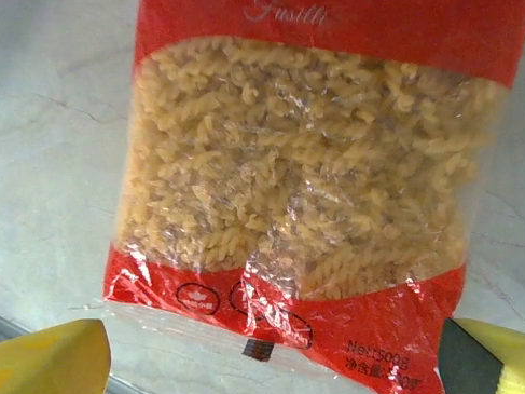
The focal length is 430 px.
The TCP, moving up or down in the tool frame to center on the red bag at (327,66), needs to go 4.1 cm up.
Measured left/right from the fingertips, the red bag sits 2.1 cm to the right.
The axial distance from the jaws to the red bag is 9.6 cm.
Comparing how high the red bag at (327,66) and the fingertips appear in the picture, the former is higher.
